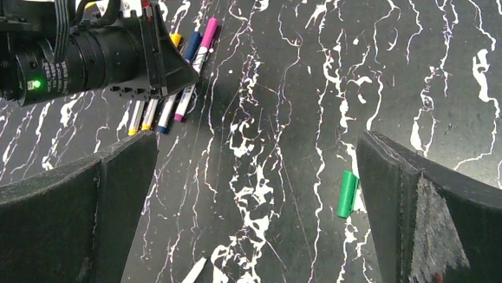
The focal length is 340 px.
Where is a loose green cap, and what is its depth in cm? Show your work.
Location: (346, 194)
Endpoints: (344, 218), (351, 171)
Span in pixels = √((351 - 344)² + (218 - 171)²) = 48 px
Actual span ≈ 4.2 cm
Depth = focal length × actual span / span in pixels = 340 × 4.2 / 48 = 29.8 cm
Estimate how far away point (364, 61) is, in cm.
36.1
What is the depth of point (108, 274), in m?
0.102
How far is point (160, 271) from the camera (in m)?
0.363
